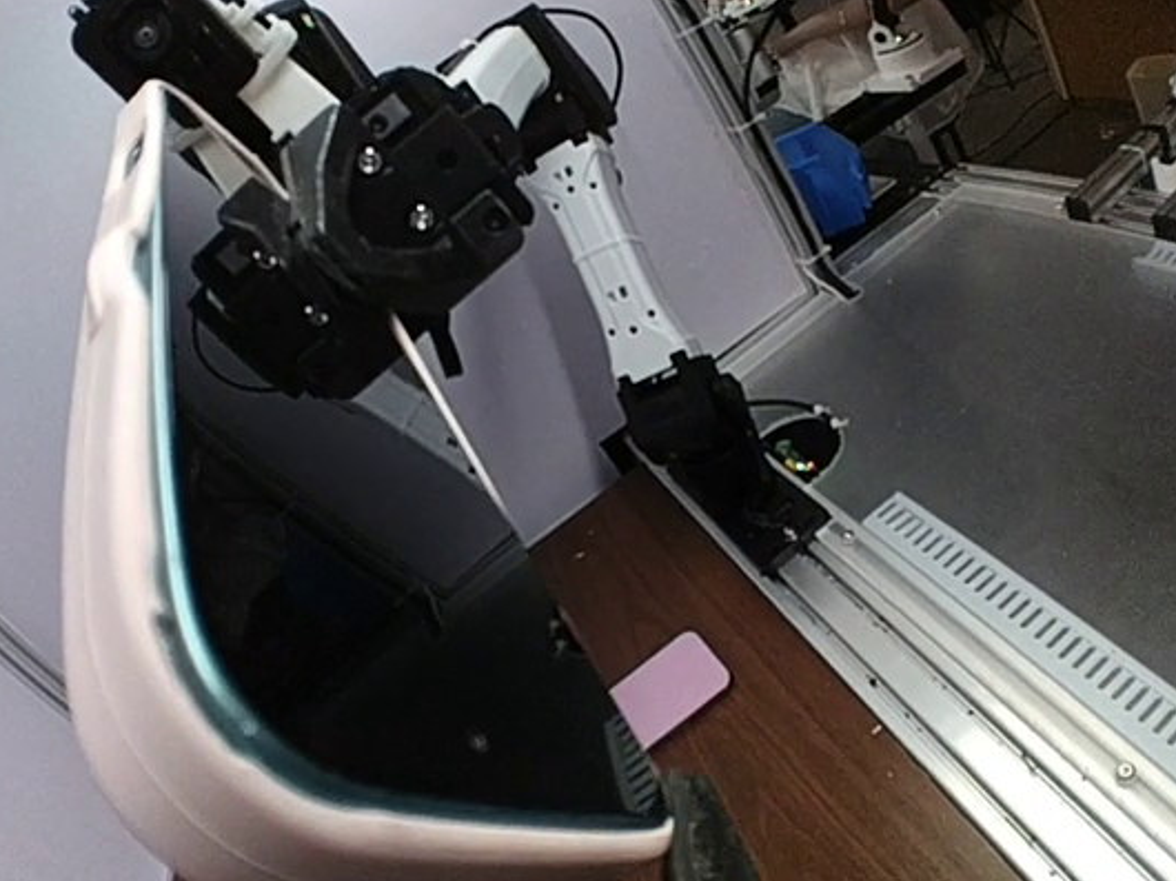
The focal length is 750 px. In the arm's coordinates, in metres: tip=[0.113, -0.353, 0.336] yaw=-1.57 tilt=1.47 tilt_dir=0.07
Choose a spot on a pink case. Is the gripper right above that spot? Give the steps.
Pink case: at (682, 677)
Where the gripper would land: (609, 811)
Offset right in the picture ≈ -0.139 m (measured parallel to the ground, though from here the point appears right of the landing spot)
Offset up in the picture ≈ 0.295 m
Picture right, in the arm's axes = (cos(yaw), sin(yaw)) = (cos(-1.57), sin(-1.57)) = (0.001, -1.000)
Picture up, in the arm's axes = (-sin(yaw), cos(yaw)) = (1.000, 0.001)
Move = offset right × picture right + offset up × picture up = -0.139 × (0.001, -1.000) + 0.295 × (1.000, 0.001) = (0.295, 0.139) m
New position = tip + move = (0.113, -0.353) + (0.295, 0.139) = (0.408, -0.214) m
Length of the move = √(0.295² + 0.139²) = 0.326 m
Lined up (within 0.02 m)? 0.326 ≥ 0.02, so no
